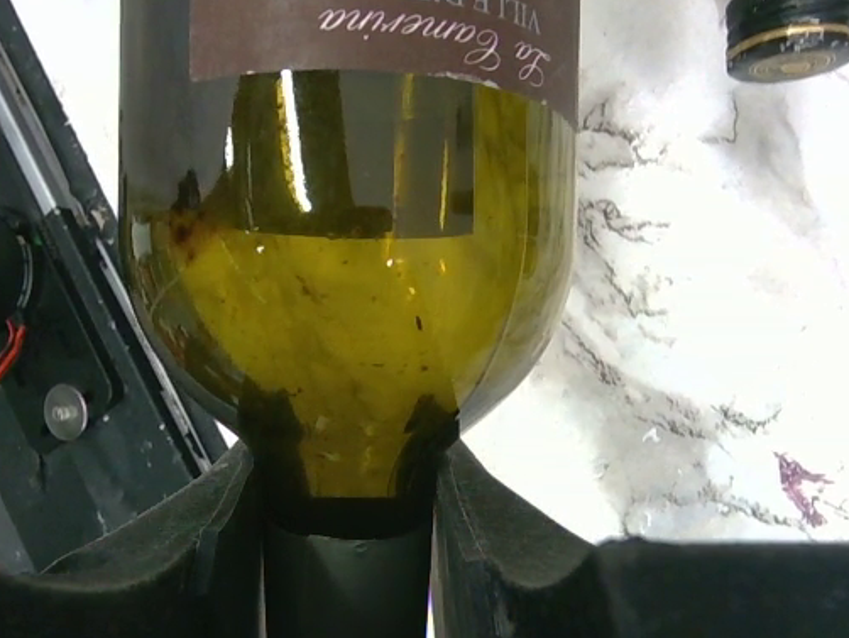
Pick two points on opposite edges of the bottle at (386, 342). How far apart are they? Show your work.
Physical size ~ 6.0 cm
Opposite edges: (152, 340), (544, 344)
Size in pixels = sqrt((544 - 152)**2 + (344 - 340)**2) = 392 px
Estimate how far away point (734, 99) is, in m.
0.233
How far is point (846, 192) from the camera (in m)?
0.221
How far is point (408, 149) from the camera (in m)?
0.079
